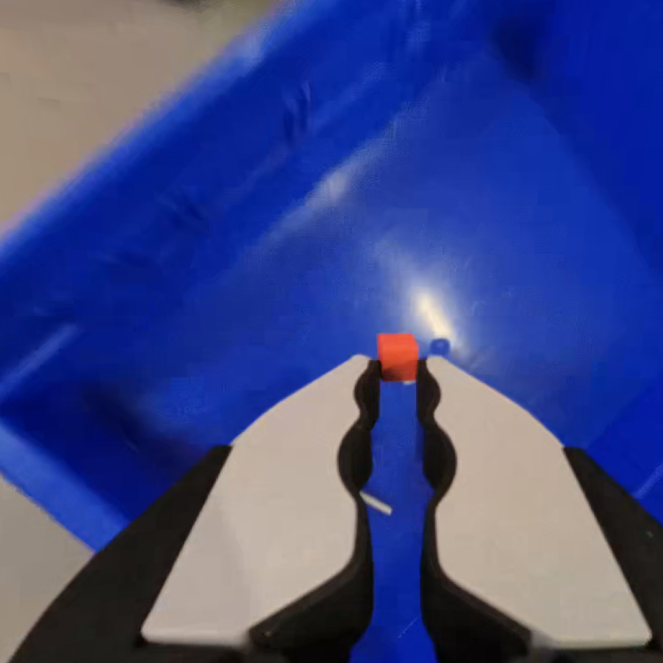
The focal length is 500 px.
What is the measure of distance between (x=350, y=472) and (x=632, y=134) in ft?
0.76

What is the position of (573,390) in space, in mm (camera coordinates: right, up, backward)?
(124, -31, -238)

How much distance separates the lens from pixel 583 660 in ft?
0.17

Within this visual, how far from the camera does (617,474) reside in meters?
0.21

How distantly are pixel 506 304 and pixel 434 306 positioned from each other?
0.04m

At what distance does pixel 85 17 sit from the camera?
9.40 inches

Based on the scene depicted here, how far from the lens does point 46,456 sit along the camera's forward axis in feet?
0.58

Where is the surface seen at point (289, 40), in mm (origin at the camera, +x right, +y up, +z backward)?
(-9, 71, -139)

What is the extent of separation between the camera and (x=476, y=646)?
62 mm

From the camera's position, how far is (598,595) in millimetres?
59

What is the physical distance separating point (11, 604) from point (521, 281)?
0.27 m

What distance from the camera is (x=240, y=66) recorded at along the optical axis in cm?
13.6

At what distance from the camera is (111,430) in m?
0.22

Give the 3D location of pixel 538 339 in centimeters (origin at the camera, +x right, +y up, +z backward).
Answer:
(10.4, -0.5, -23.9)

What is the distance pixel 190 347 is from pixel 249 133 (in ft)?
0.33

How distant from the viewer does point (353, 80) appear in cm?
18.1
